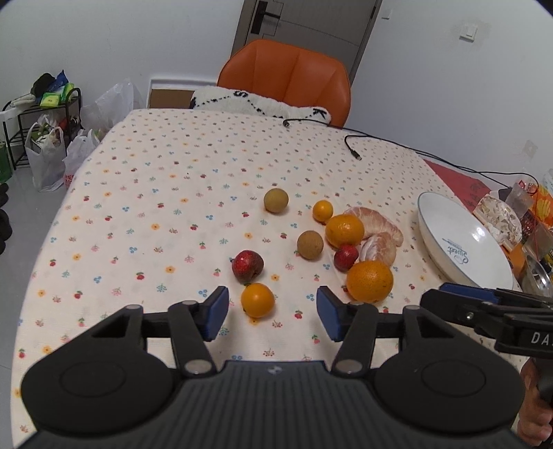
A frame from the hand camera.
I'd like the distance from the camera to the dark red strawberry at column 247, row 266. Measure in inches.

7.7 inches

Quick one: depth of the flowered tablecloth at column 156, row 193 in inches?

10.1 inches

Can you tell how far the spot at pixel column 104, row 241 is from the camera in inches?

7.7 inches

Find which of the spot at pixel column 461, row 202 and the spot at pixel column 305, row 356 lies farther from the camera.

The spot at pixel column 461, row 202

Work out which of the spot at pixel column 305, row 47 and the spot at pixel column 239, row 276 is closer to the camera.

The spot at pixel column 239, row 276

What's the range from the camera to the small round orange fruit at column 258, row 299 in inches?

7.0 inches

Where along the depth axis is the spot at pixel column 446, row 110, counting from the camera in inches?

36.4 inches

